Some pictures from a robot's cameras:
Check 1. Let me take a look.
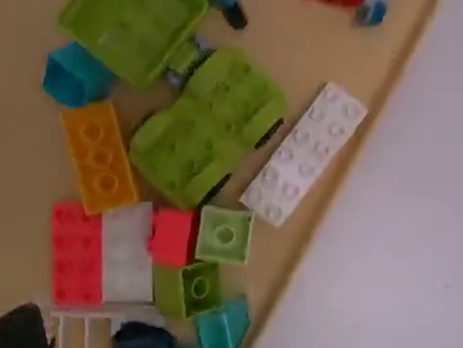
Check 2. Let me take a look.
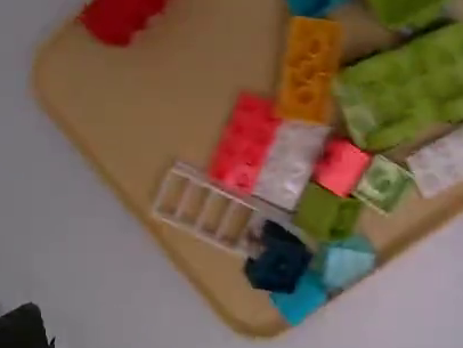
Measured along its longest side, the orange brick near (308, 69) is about 6.4cm.
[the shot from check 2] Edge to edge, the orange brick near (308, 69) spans 3.3cm.
